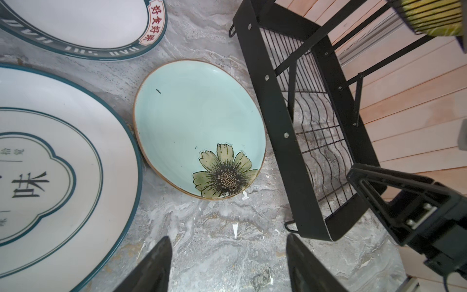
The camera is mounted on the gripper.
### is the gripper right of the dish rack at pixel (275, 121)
no

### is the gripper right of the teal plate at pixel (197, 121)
yes

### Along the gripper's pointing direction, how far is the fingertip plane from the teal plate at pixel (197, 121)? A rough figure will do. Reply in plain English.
Counting only the direction the gripper points, the teal plate at pixel (197, 121) is ahead of the jaw tips by 18cm.

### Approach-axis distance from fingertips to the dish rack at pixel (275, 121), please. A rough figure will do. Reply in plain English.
Moving straight along its axis, the tool tip reaches the level of the dish rack at pixel (275, 121) after 20cm.

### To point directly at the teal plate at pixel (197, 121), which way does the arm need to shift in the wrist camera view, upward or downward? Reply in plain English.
In image space, the end effector points at the teal plate at pixel (197, 121) after moving up.

